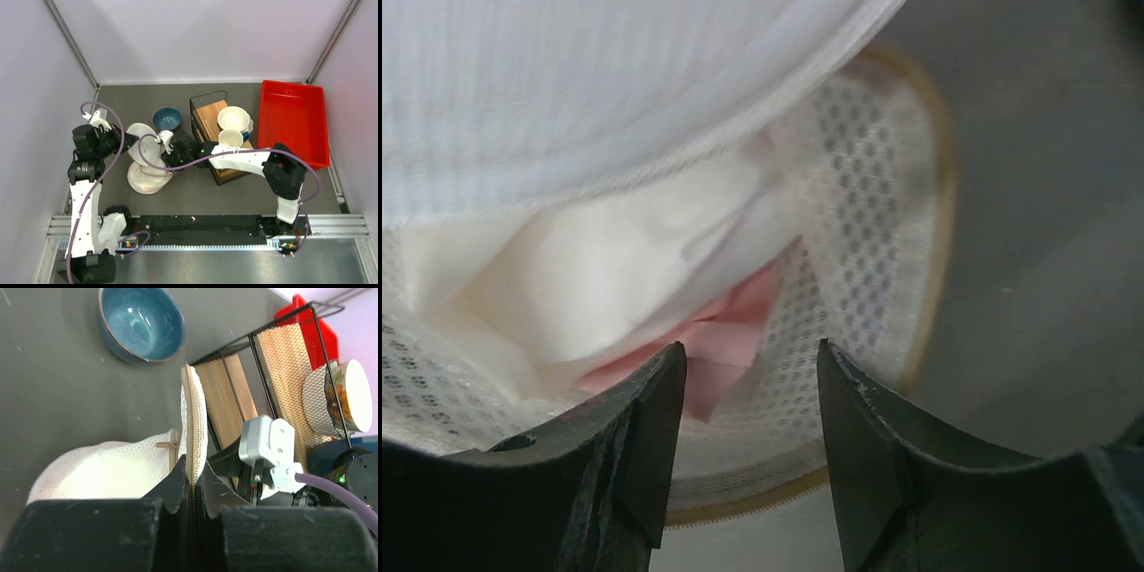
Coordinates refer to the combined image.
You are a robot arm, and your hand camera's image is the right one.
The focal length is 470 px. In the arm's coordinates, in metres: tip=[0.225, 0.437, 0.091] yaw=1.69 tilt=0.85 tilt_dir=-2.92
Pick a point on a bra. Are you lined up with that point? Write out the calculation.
Bra: at (620, 273)
Where the gripper would land if lowered straight down: (764, 337)
Gap right in the picture ≈ -0.056 m
Gap up in the picture ≈ 0.025 m
Picture right, in the arm's axes = (cos(yaw), sin(yaw)) = (cos(1.69), sin(1.69)) = (-0.119, 0.993)
Picture up, in the arm's axes = (-sin(yaw), cos(yaw)) = (-0.993, -0.119)
Move = gap right × picture right + gap up × picture up = -0.056 × (-0.119, 0.993) + 0.025 × (-0.993, -0.119) = (-0.018, -0.059) m
Goal = tip + move = (0.225, 0.437) + (-0.018, -0.059) = (0.207, 0.378) m
Distance to move = √((-0.018)² + (-0.059)²) = 0.062 m
Lined up (within 0.02 m)? 0.062 ≥ 0.02, so no
